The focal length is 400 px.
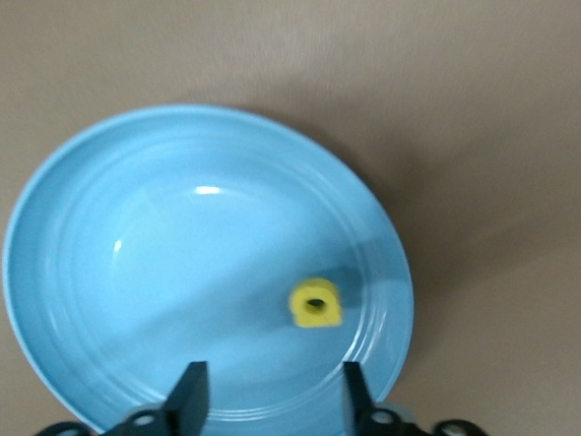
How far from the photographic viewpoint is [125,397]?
0.219 meters

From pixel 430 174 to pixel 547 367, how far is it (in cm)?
13.0

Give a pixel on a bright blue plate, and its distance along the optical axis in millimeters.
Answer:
(123, 248), 202 millimeters

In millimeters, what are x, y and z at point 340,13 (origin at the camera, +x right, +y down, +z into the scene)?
(21, -86, 167)

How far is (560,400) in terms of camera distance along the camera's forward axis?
21.4 centimetres

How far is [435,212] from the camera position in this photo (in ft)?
0.621

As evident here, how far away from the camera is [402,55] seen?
0.170m

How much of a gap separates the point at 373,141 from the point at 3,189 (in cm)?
18.6

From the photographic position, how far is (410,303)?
0.585 ft

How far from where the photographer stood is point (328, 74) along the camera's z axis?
0.175m

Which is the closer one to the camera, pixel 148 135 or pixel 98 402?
pixel 148 135

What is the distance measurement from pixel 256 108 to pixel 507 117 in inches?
4.44

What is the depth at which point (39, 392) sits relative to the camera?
23.8 centimetres

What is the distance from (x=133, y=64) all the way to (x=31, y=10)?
0.047 metres

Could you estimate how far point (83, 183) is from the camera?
18.5 centimetres

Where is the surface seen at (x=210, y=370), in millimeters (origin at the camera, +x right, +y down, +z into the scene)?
(-45, 85, 218)

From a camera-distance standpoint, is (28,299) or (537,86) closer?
(537,86)
